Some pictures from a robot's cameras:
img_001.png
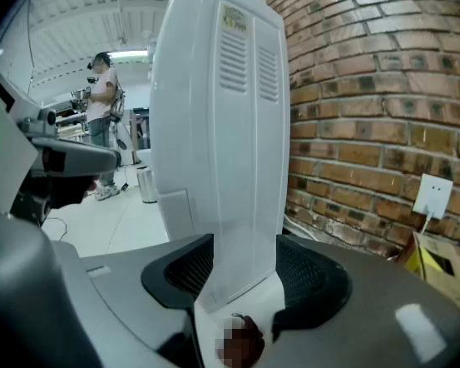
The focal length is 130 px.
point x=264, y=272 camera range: 364mm
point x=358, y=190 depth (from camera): 234mm
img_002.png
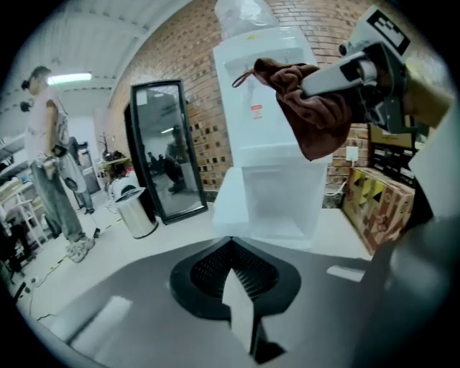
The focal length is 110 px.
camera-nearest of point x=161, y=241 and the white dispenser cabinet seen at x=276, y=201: the white dispenser cabinet seen at x=276, y=201
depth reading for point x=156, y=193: 674mm
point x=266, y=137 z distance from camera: 309mm
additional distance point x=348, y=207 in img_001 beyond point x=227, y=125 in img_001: 86mm
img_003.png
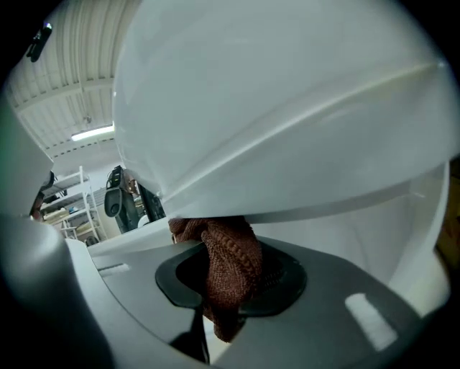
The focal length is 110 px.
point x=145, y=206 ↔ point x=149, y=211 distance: 47mm
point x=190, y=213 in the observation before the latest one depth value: 809mm
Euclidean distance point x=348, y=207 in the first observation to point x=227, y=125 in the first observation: 382mm
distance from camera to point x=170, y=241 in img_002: 586mm
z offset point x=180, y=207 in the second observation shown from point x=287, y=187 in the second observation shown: 444mm
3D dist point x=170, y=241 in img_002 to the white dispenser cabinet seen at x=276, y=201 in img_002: 655mm
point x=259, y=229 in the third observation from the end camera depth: 283mm
